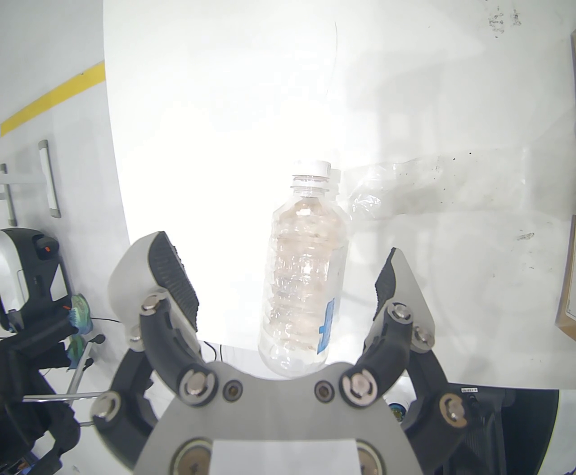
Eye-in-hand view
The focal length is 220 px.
Depth to pixel (389, 133), please. Tell me briefly.
=> Looks like 17.5 centimetres.
Depth to pixel (396, 180), please. Tell me briefly.
=> Looks like 18.1 centimetres.
Depth to pixel (220, 126), please. Tell me briefly.
=> Looks like 21.8 centimetres.
